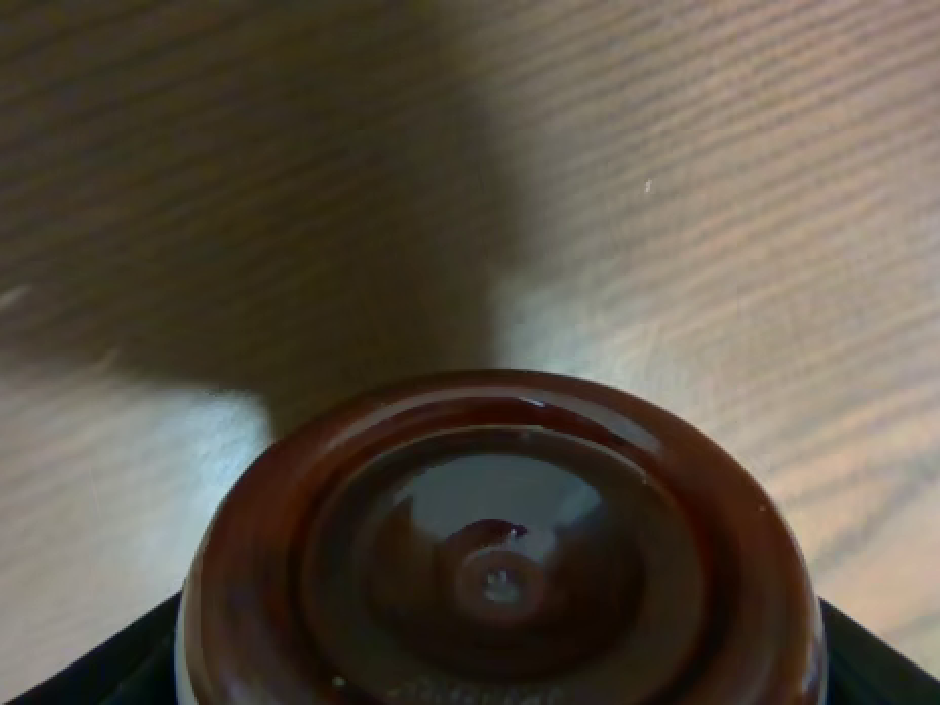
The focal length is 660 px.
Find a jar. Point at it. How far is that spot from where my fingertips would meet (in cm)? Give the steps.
Where the fingertips would meet: at (476, 598), depth ≈ 9.5 cm
Jar: at (499, 558), depth ≈ 7.7 cm
Ahead = object depth - fingertip depth = 7.7 - 9.5 = -1.8 cm
Right of the fingertips ≈ 0.3 cm
Down from the fingertips ≈ -1.1 cm
Total distance = √(ahead² + right² + down²) = √((-1.8)² + 0.3² + (-1.1)²) = 2.1 cm
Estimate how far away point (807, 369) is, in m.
0.156
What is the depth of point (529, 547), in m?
0.078
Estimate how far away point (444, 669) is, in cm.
6.8
